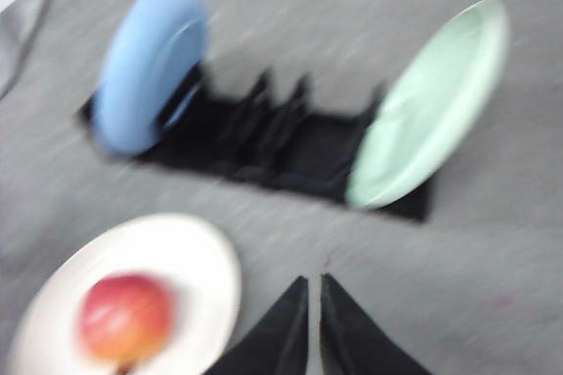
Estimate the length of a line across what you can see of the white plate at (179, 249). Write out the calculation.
True span ~ 20.5 cm
Edges: (22, 319), (238, 305)
Span in pixels = sqrt((238 - 22)**2 + (319 - 305)**2) = 216 px
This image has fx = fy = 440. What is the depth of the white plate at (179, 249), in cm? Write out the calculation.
Depth = focal length * true span / span in pixels = 440 * 20.5 / 216 = 41.8 cm
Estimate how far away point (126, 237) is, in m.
0.462
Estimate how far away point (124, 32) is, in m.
0.393
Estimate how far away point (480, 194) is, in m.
0.453
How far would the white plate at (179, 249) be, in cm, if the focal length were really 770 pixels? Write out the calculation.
Depth = focal length * true span / span in pixels = 770 * 20.5 / 216 = 73.1 cm
